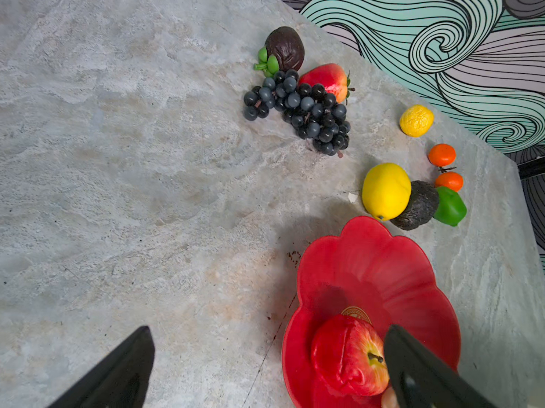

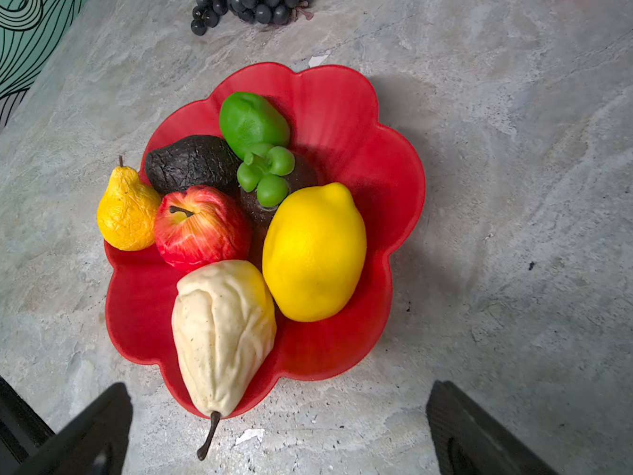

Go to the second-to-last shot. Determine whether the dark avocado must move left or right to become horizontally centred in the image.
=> left
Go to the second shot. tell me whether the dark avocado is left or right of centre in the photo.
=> left
